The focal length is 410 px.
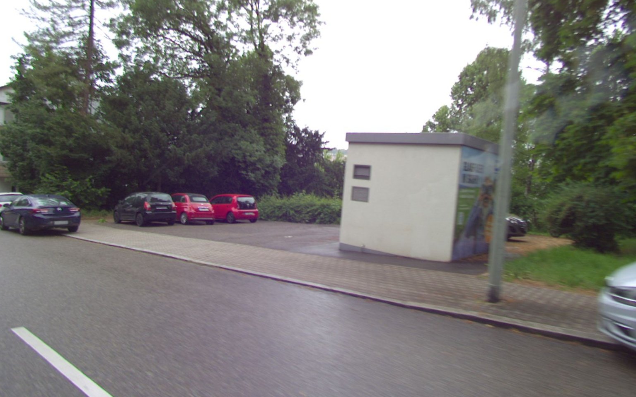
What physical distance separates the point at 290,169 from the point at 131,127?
590 inches

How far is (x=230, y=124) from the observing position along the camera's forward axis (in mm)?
28690

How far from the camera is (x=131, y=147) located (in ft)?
72.9

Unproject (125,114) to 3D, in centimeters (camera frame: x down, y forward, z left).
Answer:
(-436, 2176, 1034)

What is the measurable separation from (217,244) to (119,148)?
41.3 ft

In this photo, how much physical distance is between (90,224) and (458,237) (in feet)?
55.2

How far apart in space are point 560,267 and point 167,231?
1354 centimetres

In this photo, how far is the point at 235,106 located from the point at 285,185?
32.9 feet

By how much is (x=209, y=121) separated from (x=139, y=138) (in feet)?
13.2

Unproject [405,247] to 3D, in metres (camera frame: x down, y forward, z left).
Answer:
(1.12, 9.80, -2.04)

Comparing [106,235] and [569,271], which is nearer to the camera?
[569,271]

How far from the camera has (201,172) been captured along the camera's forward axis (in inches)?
937

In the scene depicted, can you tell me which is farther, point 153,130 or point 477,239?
point 153,130

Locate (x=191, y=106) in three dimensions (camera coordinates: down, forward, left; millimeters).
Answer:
(-5179, 23613, 7352)

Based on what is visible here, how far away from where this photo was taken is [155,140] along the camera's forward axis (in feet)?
72.0

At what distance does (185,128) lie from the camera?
75.9 feet

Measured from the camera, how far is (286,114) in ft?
123

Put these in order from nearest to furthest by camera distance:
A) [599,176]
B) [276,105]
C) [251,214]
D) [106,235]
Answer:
[599,176] → [106,235] → [251,214] → [276,105]

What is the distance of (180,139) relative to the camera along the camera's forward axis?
73.9 feet

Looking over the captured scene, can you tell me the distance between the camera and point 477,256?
10.1 meters

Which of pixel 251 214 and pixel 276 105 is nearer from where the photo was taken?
pixel 251 214

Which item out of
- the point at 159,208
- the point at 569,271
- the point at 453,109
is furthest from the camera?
the point at 453,109

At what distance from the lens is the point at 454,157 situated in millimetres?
9015
